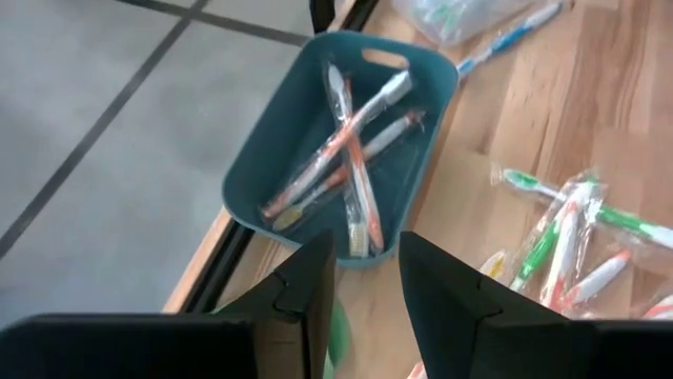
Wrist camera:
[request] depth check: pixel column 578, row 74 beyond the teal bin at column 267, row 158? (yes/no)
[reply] yes
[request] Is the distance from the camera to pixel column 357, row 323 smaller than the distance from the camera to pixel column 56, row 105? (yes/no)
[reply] yes
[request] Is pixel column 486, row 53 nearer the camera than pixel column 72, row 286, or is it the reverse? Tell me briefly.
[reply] Pixel column 486, row 53 is nearer the lens.
